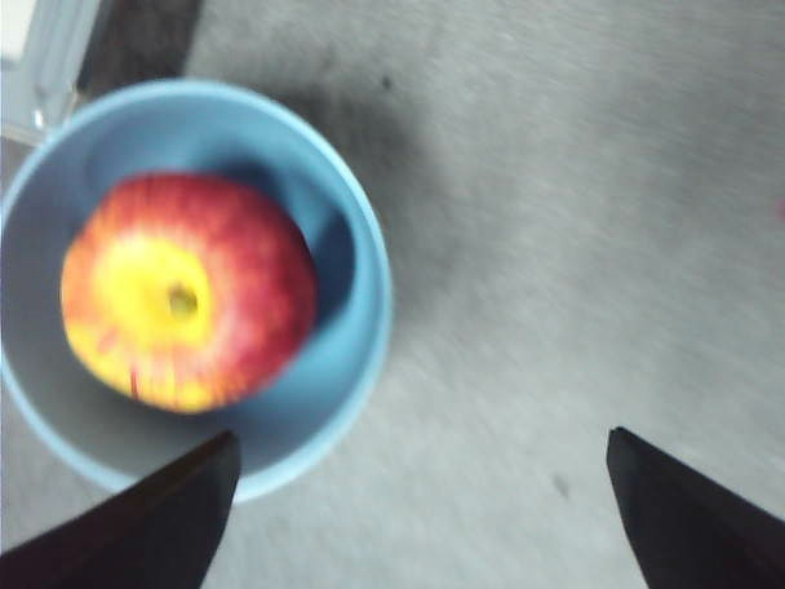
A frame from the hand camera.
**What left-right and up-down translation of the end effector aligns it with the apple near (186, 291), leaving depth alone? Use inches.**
left: 2.6 and up: 0.7

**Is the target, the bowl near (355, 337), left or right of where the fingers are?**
left

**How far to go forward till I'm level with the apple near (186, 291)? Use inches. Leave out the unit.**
1.9

